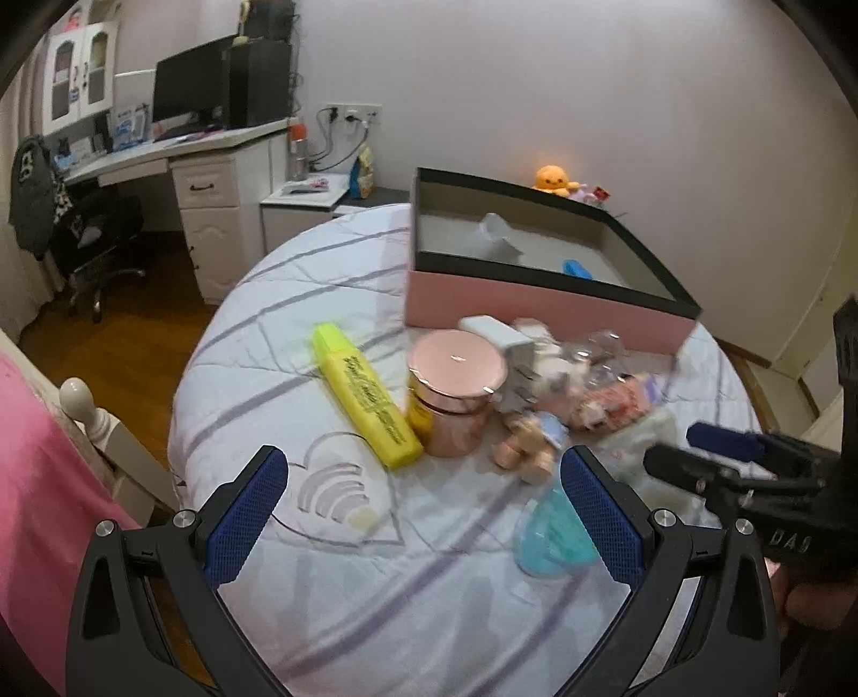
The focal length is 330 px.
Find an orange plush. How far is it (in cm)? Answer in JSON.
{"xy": [552, 180], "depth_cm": 110.3}
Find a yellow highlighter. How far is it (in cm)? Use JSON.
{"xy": [370, 407], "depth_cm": 16.7}
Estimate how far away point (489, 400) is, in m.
0.146
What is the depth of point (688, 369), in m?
0.255
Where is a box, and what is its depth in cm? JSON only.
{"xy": [633, 296], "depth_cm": 22.1}
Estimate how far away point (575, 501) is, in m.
0.092
